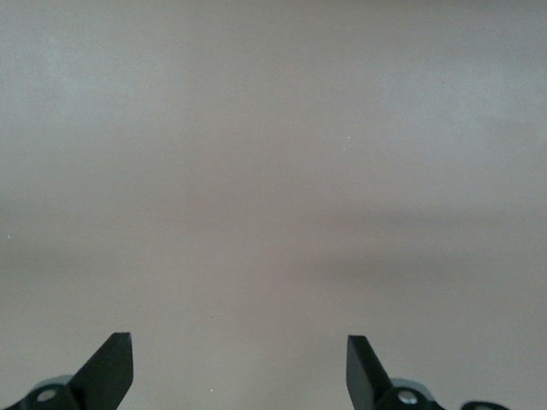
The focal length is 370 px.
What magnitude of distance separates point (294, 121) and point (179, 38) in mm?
205

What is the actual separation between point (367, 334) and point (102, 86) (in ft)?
1.912

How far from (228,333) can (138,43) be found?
473mm

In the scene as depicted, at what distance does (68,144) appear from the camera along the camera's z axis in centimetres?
54.1

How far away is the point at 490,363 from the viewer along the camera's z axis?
657 mm

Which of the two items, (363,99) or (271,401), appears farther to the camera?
(271,401)

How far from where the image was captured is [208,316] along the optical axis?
60.7cm

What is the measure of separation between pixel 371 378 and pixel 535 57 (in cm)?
64.2

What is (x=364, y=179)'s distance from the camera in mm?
580

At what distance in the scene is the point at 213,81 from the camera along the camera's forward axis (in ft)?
1.766

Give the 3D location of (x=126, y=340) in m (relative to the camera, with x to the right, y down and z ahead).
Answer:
(-0.057, 0.053, 0.140)

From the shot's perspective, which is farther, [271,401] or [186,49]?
[271,401]

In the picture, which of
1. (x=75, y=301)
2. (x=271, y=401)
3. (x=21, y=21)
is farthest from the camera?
(x=271, y=401)

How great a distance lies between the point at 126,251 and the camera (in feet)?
1.894

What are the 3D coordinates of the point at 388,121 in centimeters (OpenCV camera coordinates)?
(17.7, -12.9, 56.6)

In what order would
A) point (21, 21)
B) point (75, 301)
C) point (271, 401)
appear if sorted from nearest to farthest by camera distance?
point (21, 21) < point (75, 301) < point (271, 401)

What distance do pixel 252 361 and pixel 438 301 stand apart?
337mm

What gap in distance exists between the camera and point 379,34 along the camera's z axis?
0.541 m

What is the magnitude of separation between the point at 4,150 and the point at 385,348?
69.5cm

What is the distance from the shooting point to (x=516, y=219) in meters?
0.609

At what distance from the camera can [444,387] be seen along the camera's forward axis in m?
0.662

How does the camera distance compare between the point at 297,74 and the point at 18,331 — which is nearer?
the point at 297,74

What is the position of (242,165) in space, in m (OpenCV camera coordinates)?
(-0.048, -0.060, 0.564)
